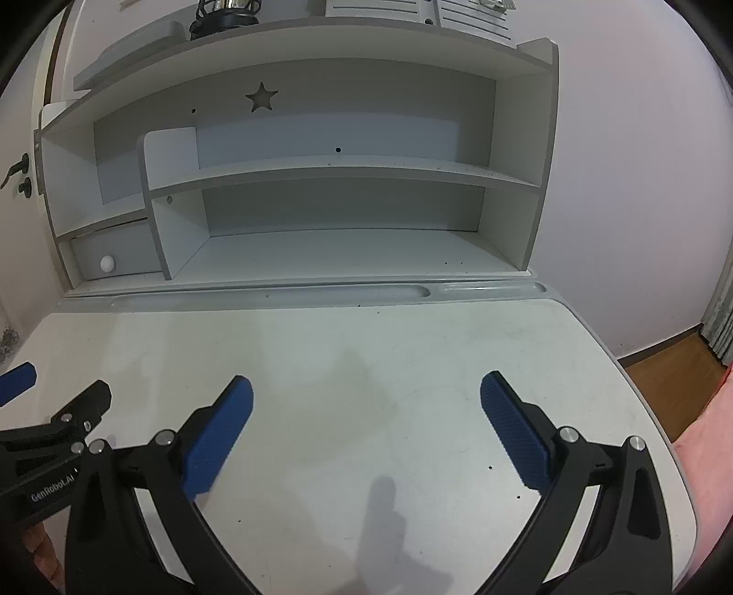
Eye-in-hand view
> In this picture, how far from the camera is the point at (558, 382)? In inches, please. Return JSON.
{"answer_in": 9.1}
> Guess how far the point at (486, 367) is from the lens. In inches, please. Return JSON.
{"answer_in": 10.0}
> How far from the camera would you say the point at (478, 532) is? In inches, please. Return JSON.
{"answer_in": 5.4}
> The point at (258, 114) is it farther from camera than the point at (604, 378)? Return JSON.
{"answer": true}
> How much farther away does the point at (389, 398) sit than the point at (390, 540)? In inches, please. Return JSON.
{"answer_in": 3.6}
